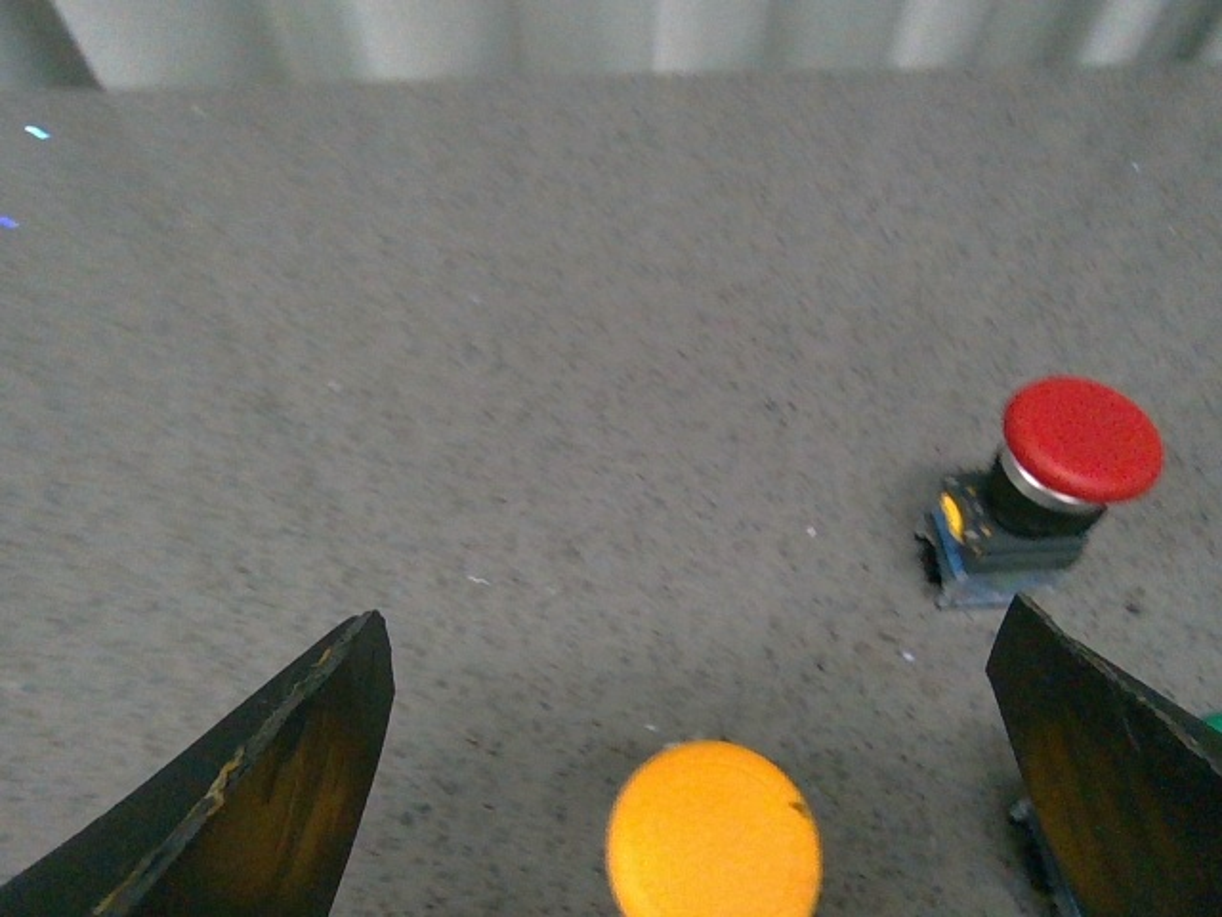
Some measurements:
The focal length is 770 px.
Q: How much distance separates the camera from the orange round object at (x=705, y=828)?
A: About 134 millimeters.
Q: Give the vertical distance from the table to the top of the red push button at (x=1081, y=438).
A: About 74 millimeters.
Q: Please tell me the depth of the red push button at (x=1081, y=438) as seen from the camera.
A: About 192 millimeters.
